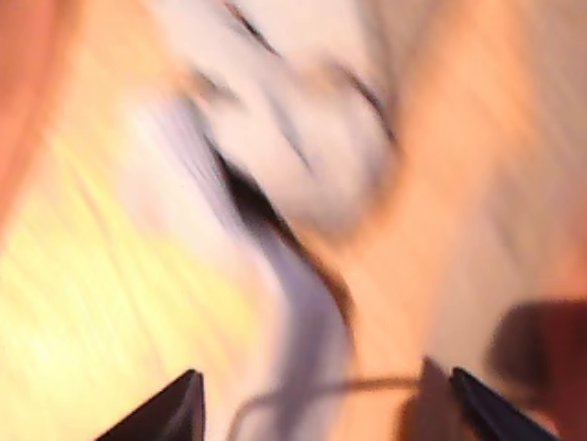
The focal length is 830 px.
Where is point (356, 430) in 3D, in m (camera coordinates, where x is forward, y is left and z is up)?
(0.298, -0.023, -0.076)

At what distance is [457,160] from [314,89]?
0.197 feet

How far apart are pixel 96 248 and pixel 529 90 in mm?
171

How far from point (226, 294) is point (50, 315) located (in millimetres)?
65

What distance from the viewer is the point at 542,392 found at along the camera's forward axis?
0.287m

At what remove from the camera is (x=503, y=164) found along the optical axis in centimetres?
30.5

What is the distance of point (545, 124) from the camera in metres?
0.300

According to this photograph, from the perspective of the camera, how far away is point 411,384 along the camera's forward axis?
0.982 ft

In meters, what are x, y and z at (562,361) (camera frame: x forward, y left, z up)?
(0.282, -0.092, -0.048)

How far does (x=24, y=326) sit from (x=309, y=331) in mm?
104

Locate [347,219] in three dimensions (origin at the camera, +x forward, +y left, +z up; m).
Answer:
(0.307, -0.020, 0.000)

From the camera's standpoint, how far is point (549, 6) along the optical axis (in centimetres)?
31.4

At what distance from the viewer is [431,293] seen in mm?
304

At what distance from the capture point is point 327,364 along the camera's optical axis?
11.87 inches

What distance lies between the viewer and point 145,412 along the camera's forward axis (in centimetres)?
11.3

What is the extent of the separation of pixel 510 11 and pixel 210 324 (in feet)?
0.541

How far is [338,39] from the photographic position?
1.016 ft

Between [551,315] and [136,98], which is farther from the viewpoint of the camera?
[136,98]

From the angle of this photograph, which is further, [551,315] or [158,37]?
[158,37]

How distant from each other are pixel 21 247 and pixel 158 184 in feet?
0.183
